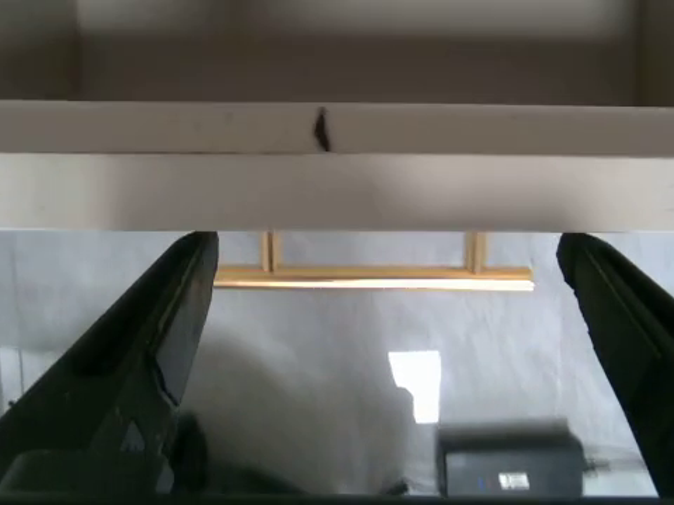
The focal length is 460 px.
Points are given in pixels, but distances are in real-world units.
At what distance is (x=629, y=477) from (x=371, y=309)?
0.493 meters

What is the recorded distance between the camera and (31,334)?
0.725m

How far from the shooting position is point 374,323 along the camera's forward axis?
0.683 m

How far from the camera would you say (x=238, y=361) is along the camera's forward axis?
0.691 m

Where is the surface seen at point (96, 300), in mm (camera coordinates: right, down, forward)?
(-369, 75, 714)

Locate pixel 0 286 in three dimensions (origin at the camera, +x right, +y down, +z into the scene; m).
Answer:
(-0.518, 0.053, 0.721)

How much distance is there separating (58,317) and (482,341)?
651 mm

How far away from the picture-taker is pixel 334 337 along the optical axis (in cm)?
68.4

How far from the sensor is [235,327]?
2.273 feet

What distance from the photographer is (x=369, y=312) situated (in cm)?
68.1

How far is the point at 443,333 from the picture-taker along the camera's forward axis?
68.0 cm

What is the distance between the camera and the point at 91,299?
71.4cm

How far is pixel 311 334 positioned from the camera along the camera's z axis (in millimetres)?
687

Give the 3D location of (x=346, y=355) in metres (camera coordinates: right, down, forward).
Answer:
(0.014, 0.156, 0.686)
